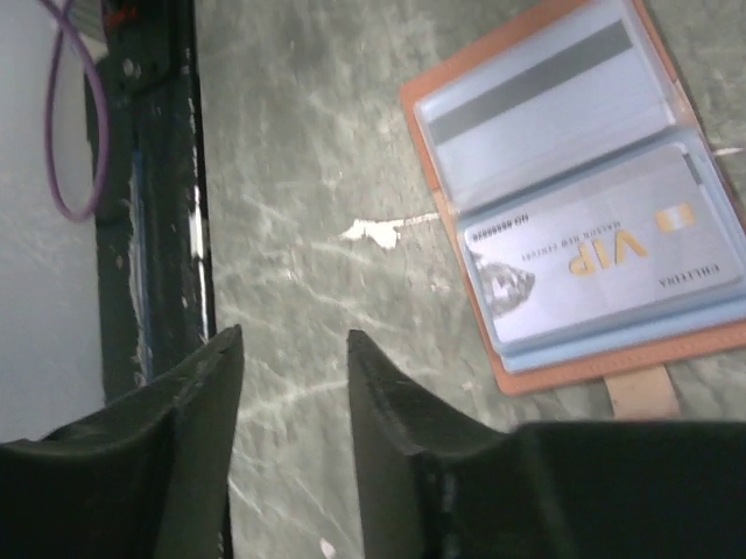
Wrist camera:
the pale VIP credit card span across = 0.055 m
